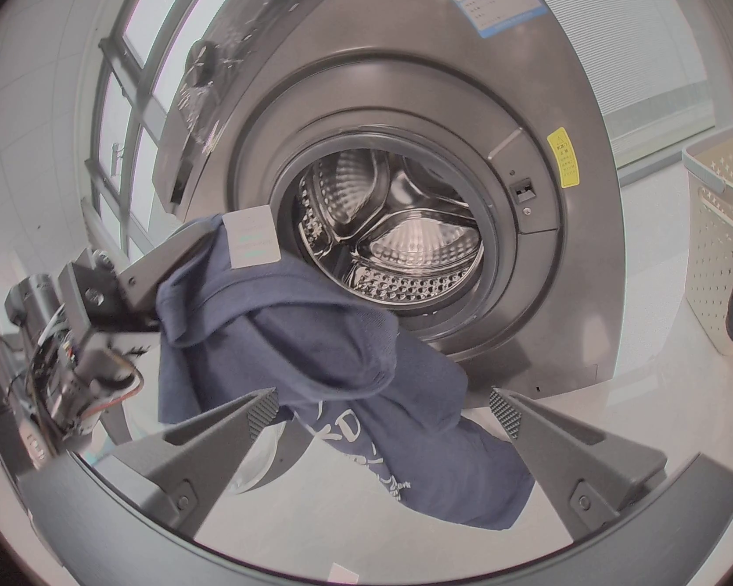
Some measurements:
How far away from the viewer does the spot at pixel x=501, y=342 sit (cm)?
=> ~30.8 cm
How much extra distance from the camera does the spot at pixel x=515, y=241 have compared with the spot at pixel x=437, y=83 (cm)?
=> ~7.2 cm
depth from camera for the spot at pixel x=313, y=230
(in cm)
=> ~57.7 cm
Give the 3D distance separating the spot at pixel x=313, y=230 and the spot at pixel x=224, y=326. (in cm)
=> ~48.8 cm
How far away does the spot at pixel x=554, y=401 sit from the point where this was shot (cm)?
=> ~36.9 cm
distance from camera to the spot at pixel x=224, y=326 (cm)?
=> ~12.8 cm
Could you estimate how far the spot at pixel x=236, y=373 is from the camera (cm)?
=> ~13.8 cm
